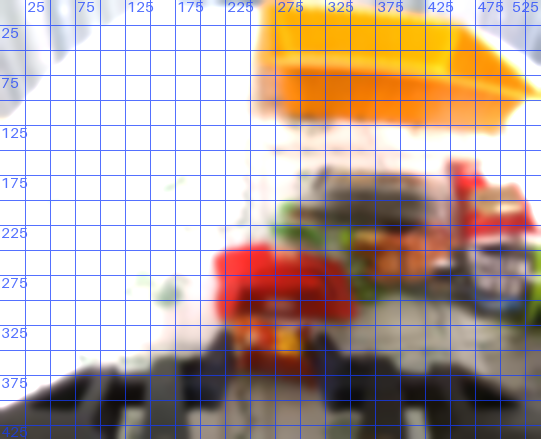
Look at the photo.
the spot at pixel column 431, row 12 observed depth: 0.742 metres
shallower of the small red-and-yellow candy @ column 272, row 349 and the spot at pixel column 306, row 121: The small red-and-yellow candy @ column 272, row 349
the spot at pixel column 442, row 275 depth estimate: 0.169 metres
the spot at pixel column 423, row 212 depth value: 0.201 metres
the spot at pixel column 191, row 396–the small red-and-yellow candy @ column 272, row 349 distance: 0.060 metres
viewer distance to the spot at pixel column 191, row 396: 0.092 metres
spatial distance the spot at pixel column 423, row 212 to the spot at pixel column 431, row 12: 0.793 metres
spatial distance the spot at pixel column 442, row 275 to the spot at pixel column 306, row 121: 0.203 metres
